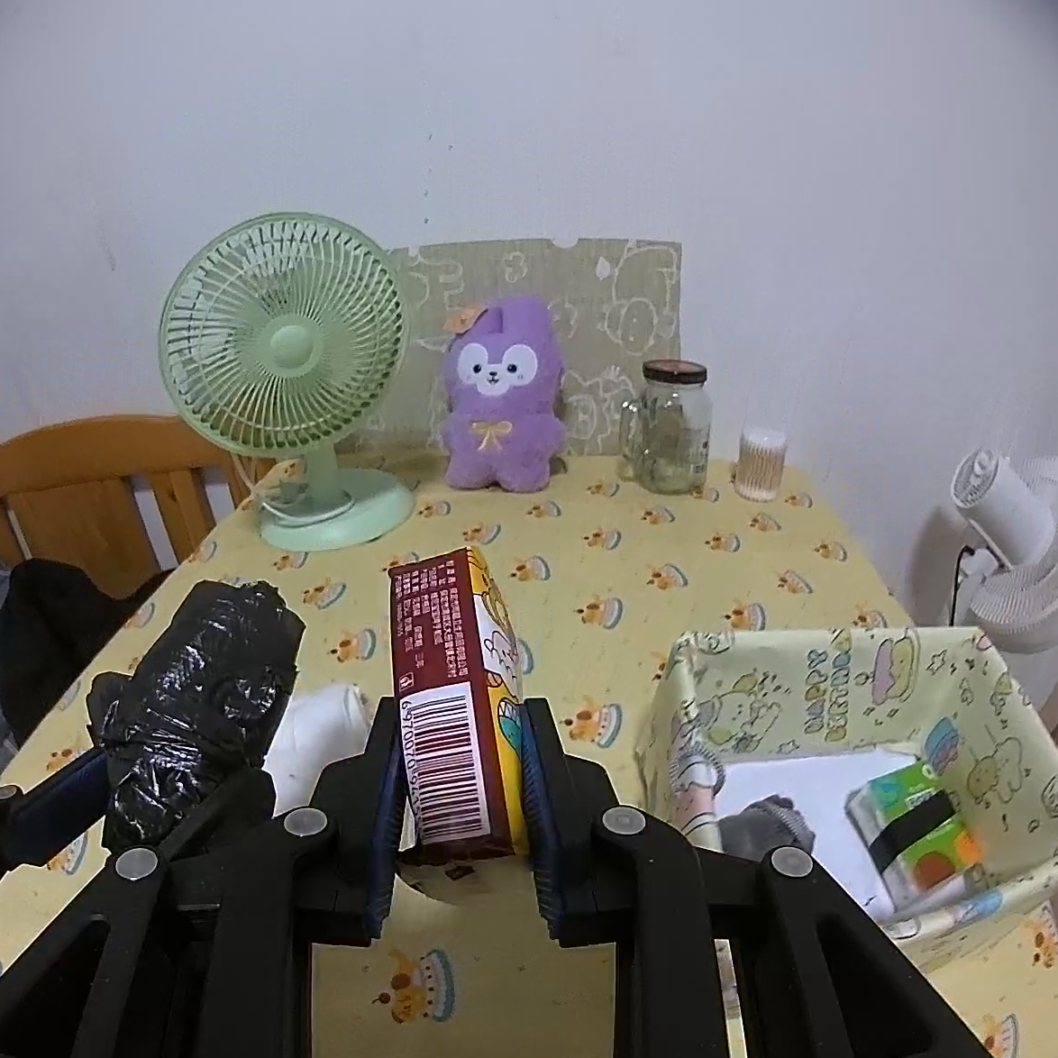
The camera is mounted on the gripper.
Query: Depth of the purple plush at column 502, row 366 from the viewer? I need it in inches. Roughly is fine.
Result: about 23 in
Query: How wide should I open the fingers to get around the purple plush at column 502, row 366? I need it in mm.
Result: about 122 mm
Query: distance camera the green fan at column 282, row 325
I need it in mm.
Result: about 388 mm
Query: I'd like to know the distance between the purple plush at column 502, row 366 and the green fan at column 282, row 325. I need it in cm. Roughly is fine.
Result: about 27 cm
